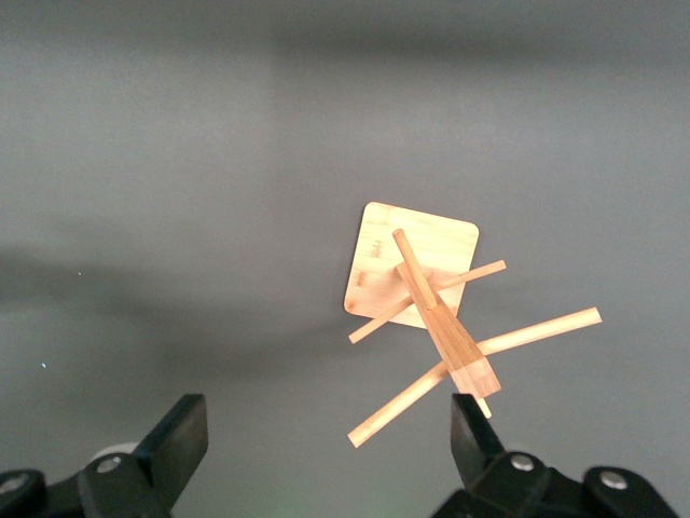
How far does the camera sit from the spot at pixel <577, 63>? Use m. 0.545 meters
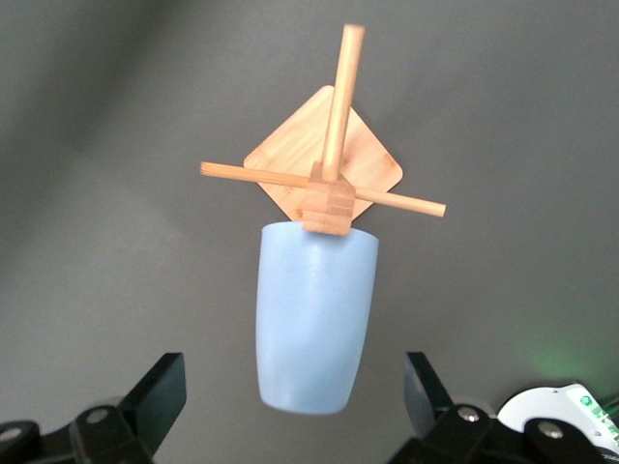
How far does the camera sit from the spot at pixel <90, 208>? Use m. 0.535 meters
